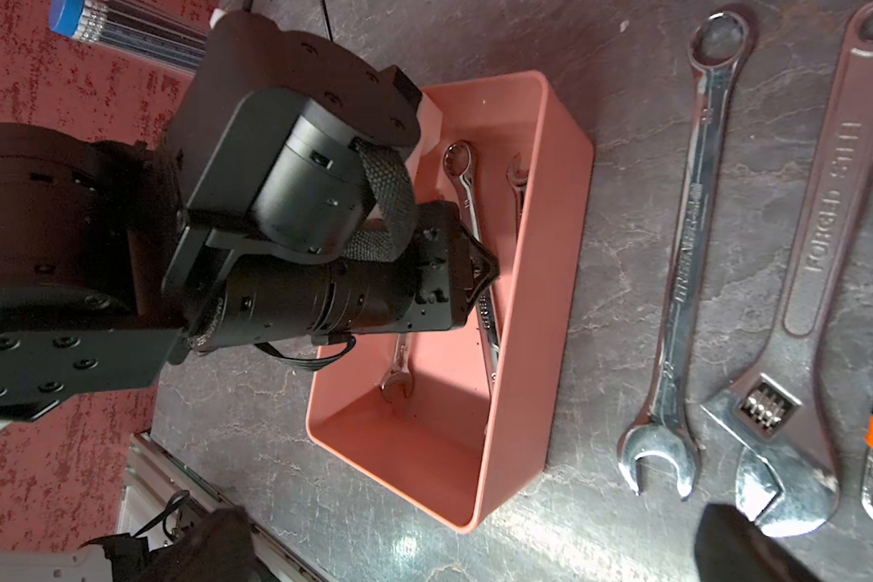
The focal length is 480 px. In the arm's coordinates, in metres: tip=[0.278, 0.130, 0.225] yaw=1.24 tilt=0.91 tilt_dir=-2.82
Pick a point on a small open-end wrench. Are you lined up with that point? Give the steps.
Small open-end wrench: at (658, 433)
Spot straight below the gripper: (718, 436)
Offset right in the picture ≈ -0.029 m
Offset up in the picture ≈ -0.001 m
Picture right, in the arm's axes = (cos(yaw), sin(yaw)) = (cos(1.24), sin(1.24)) = (0.325, 0.946)
Picture up, in the arm's axes = (-sin(yaw), cos(yaw)) = (-0.946, 0.325)
Move = offset right × picture right + offset up × picture up = -0.029 × (0.325, 0.946) + (-0.001) × (-0.946, 0.325) = (-0.008, -0.028) m
New position = tip + move = (0.278, 0.130) + (-0.008, -0.028) = (0.270, 0.102) m
Distance to move = √((-0.008)² + (-0.028)²) = 0.029 m
Lined up (within 0.02 m)? 0.029 ≥ 0.02, so no
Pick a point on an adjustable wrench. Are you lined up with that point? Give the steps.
Adjustable wrench: at (768, 409)
Spot straight below the gripper: (718, 436)
Offset right in the picture ≈ 0.027 m
Offset up in the picture ≈ 0.014 m
Picture right, in the arm's axes = (cos(yaw), sin(yaw)) = (cos(1.24), sin(1.24)) = (0.325, 0.946)
Picture up, in the arm's axes = (-sin(yaw), cos(yaw)) = (-0.946, 0.325)
Move = offset right × picture right + offset up × picture up = 0.027 × (0.325, 0.946) + 0.014 × (-0.946, 0.325) = (-0.004, 0.030) m
New position = tip + move = (0.278, 0.130) + (-0.004, 0.030) = (0.274, 0.160) m
Distance to move = √((-0.004)² + 0.030²) = 0.030 m
Lined up (within 0.02 m)? 0.030 ≥ 0.02, so no
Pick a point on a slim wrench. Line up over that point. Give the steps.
Slim wrench: at (462, 149)
Spot straight below the gripper: (718, 436)
Offset right in the picture ≈ -0.161 m
Offset up in the picture ≈ 0.192 m
Picture right, in the arm's axes = (cos(yaw), sin(yaw)) = (cos(1.24), sin(1.24)) = (0.325, 0.946)
Picture up, in the arm's axes = (-sin(yaw), cos(yaw)) = (-0.946, 0.325)
Move = offset right × picture right + offset up × picture up = -0.161 × (0.325, 0.946) + 0.192 × (-0.946, 0.325) = (-0.234, -0.090) m
New position = tip + move = (0.278, 0.130) + (-0.234, -0.090) = (0.044, 0.040) m
Distance to move = √((-0.234)² + (-0.090)²) = 0.251 m
Lined up before moving (within 0.02 m)? 0.251 ≥ 0.02, so no
